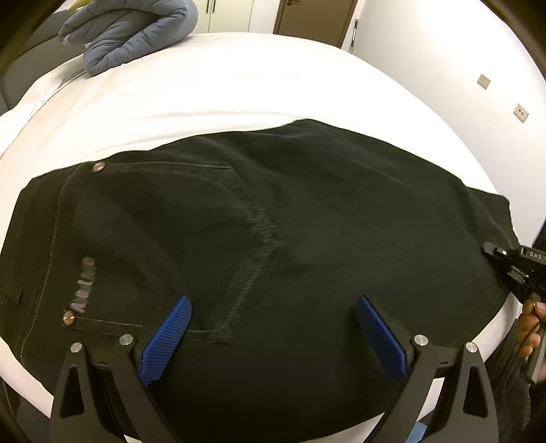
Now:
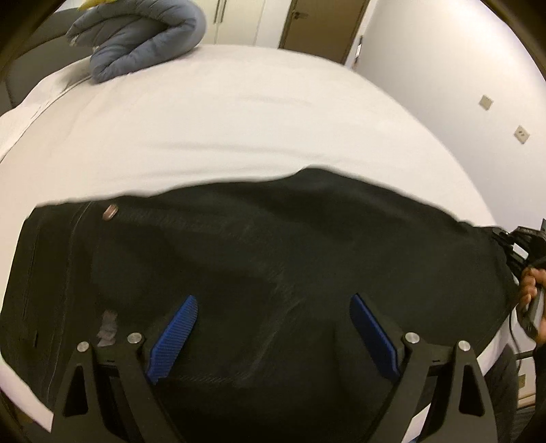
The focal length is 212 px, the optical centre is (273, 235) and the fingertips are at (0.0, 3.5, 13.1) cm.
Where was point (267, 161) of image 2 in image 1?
[254, 120]
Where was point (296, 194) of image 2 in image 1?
[281, 140]
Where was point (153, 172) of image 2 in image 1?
[141, 138]
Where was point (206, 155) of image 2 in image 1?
[194, 119]
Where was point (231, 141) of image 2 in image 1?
[219, 106]
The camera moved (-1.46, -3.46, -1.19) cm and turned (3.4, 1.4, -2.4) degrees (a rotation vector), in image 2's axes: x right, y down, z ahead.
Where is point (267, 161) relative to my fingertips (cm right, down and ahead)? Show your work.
Match in image 1: (254, 120)
Lens distortion: too large to triangulate
Estimated depth ≈ 23.4 cm
Right of the camera ≈ -0.7 cm
Down from the camera ≈ -8.6 cm
Offset = (right, down, depth) - fingertips = (-0.7, -8.6, 23.4) - (0.0, 3.5, 13.1) = (-0.7, -12.1, 10.3) cm
Is that point where the fingertips would close? no
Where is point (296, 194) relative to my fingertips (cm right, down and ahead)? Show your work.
Match in image 1: (281, 140)
Lens distortion: too large to triangulate
Estimated depth ≈ 18.7 cm
Right of the camera = (x - centre x) × depth / focal length = (296 - 273) × 18.7 / 212 = 2.0 cm
Down from the camera = (y - centre y) × depth / focal length = (194 - 235) × 18.7 / 212 = -3.6 cm
Offset = (right, down, depth) - fingertips = (2.0, -3.6, 18.7) - (0.0, 3.5, 13.1) = (2.0, -7.1, 5.6) cm
Is that point where the fingertips would close? no
